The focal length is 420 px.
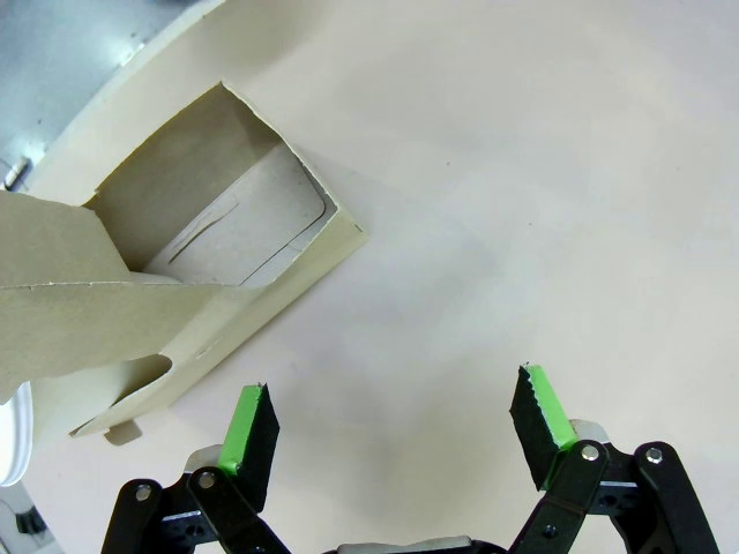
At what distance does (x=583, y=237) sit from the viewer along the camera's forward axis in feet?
0.736

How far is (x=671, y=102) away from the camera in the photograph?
21.7 cm

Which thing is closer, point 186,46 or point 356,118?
point 356,118

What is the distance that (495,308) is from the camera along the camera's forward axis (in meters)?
0.230

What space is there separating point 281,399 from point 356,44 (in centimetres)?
23.7

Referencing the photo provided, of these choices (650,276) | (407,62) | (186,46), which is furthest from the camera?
(186,46)

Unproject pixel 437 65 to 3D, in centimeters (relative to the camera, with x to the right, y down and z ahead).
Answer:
(4.4, -14.1, 24.3)

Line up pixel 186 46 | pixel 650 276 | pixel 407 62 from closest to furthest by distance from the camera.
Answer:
pixel 650 276 < pixel 407 62 < pixel 186 46

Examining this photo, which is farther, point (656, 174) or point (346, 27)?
point (346, 27)

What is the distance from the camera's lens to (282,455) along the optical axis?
9.62 inches

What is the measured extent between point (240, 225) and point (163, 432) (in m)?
0.155

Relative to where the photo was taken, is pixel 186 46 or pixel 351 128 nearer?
pixel 351 128

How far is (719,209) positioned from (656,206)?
2.26 inches

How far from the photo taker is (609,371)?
21.8 centimetres

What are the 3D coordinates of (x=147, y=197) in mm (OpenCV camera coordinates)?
(-121, -47, 204)

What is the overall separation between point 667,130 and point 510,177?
0.124 metres

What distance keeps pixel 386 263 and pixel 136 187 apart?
145 mm

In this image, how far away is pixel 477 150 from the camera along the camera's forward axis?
0.237m

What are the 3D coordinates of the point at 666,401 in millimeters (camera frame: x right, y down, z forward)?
(188, 74, 210)

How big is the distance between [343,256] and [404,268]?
36mm

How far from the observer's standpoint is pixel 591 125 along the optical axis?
8.90 inches

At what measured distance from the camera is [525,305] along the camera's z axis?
22.8cm

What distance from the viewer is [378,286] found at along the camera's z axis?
9.50 inches
